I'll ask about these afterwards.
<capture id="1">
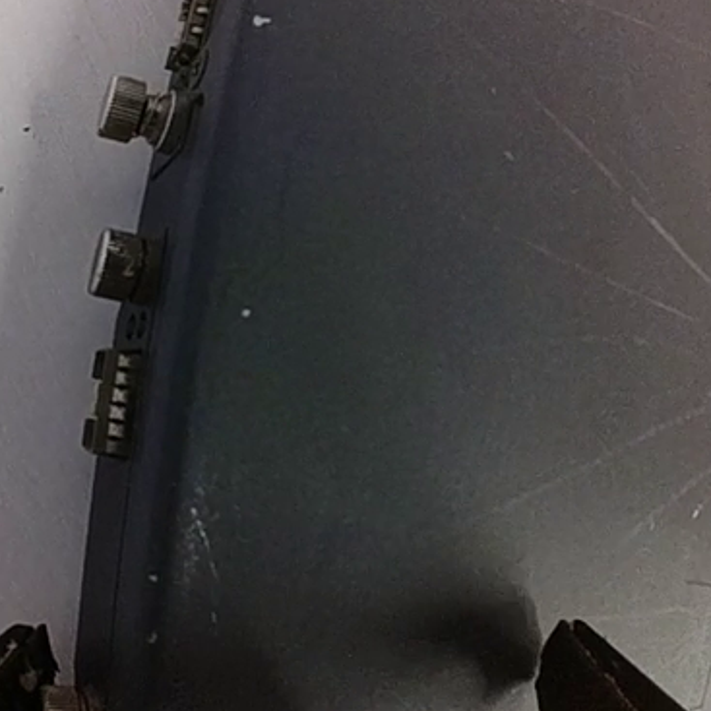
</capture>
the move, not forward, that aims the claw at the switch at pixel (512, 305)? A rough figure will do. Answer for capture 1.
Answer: right: 3 centimeters, then up: 5 centimeters
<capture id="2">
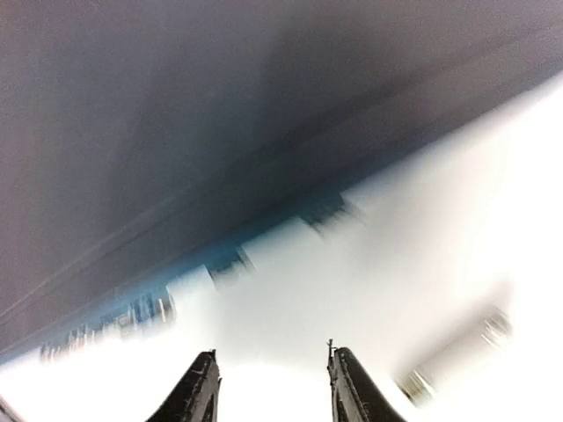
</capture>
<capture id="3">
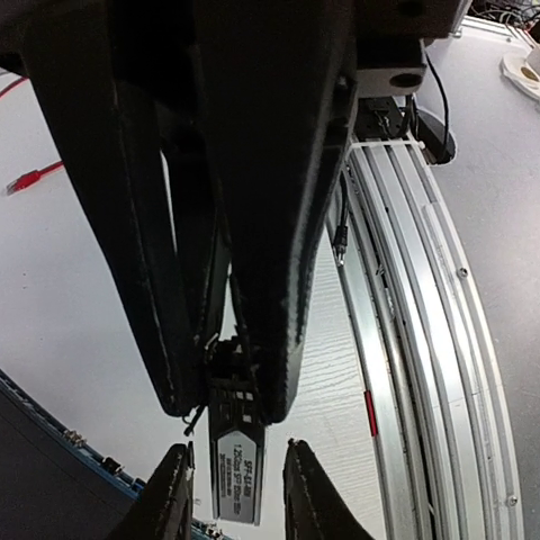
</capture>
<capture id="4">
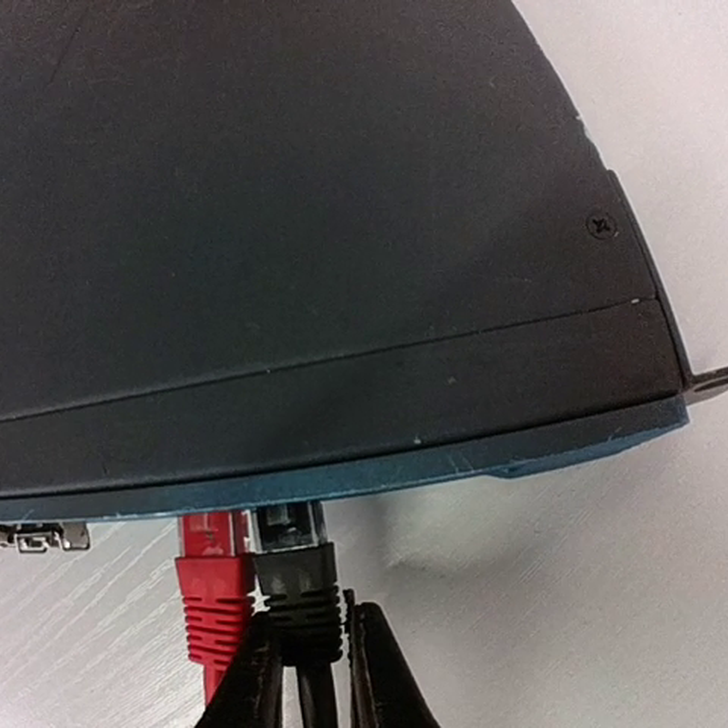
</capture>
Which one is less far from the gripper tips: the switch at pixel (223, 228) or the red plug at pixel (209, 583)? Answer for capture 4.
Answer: the red plug
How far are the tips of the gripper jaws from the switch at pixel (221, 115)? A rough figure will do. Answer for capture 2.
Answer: 8 centimeters
